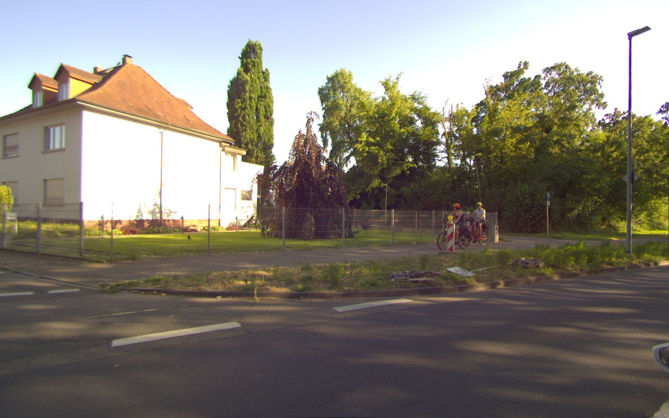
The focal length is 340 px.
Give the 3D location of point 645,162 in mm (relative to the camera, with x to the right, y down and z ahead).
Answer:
(38566, -5850, 42901)

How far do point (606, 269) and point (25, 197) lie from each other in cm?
2995

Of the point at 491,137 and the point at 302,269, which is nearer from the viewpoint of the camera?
the point at 302,269

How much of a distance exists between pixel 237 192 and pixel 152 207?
782 centimetres

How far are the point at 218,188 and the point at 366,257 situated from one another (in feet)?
67.8

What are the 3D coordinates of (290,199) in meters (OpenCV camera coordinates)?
(-2.55, -0.61, 18.71)

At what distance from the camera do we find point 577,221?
2996cm

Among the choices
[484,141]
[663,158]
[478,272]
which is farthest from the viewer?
[663,158]

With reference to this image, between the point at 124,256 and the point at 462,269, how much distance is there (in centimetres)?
880

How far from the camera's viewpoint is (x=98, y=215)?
1966cm

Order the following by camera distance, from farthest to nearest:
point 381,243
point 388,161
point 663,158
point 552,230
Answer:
point 663,158 > point 388,161 > point 552,230 > point 381,243

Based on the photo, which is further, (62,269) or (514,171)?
(514,171)

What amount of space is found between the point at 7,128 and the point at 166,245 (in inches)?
815

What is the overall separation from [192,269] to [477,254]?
7565 millimetres

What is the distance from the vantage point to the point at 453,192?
32.8 m

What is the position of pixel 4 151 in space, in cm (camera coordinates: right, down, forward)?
(-2278, -395, 2351)

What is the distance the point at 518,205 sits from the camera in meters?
26.8

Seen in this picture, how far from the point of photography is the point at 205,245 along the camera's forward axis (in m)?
12.1

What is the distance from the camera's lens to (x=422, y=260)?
7993mm

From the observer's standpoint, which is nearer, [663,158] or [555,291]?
[555,291]

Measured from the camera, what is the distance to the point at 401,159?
3790 cm

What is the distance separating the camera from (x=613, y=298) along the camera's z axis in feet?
19.8

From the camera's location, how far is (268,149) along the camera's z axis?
1804 inches
